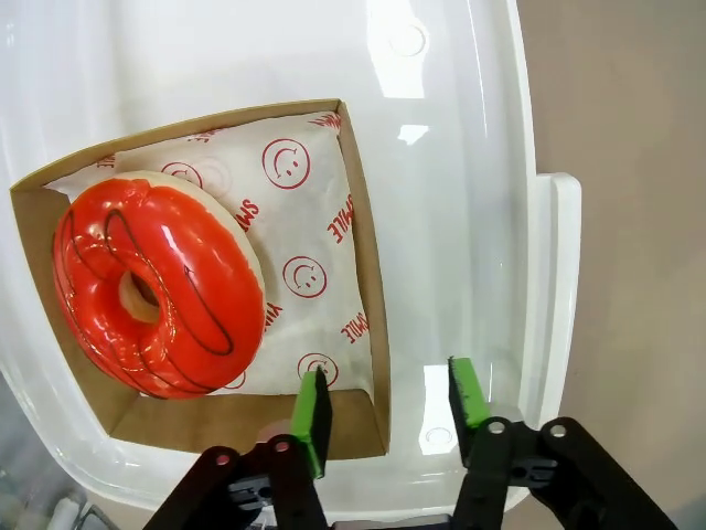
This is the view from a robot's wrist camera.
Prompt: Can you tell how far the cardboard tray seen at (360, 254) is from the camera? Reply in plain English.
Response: The depth is 14.0 cm.

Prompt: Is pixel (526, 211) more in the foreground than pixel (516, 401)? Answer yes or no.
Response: yes

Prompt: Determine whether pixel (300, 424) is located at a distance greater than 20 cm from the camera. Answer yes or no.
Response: no

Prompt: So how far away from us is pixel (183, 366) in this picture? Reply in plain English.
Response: Roughly 13.3 cm.

